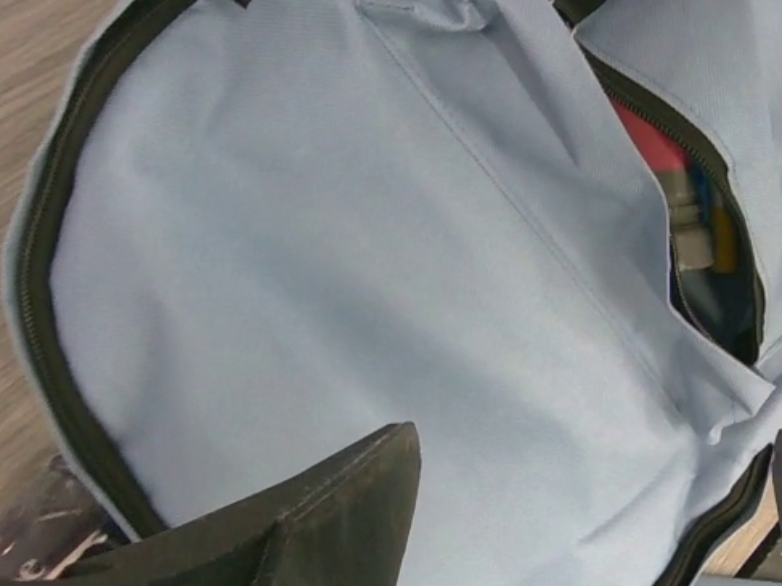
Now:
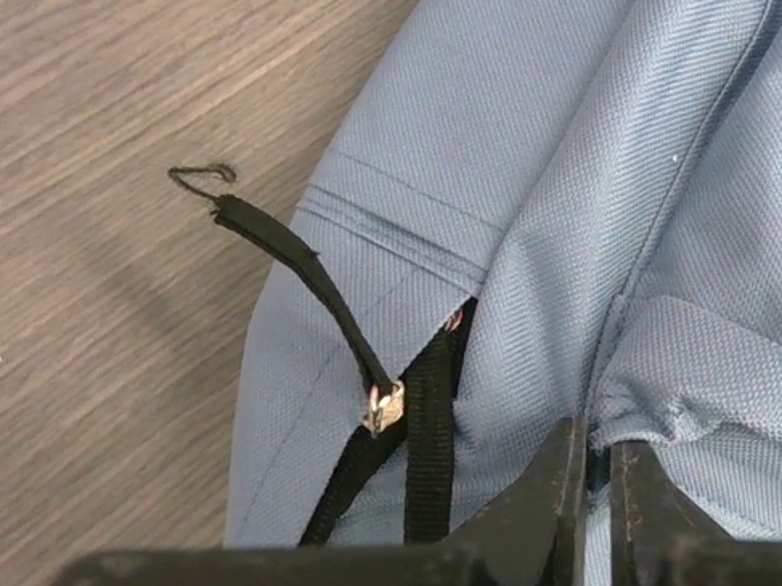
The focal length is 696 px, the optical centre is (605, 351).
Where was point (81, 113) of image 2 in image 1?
out of view
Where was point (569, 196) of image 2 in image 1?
out of view
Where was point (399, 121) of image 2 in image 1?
out of view
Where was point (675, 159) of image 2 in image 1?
out of view
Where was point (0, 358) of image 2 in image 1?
out of view
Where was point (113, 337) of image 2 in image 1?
out of view
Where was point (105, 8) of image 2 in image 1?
out of view
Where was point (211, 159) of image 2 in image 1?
out of view
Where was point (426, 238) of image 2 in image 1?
out of view
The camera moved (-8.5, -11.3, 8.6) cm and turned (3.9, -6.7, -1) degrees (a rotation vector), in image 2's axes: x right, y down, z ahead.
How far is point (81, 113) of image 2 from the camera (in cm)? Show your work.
Same point in image 1: out of view, so can't triangulate
Estimated depth ≈ 19.0 cm
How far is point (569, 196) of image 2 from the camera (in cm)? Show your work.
Same point in image 1: out of view, so can't triangulate
Estimated depth ≈ 15.8 cm
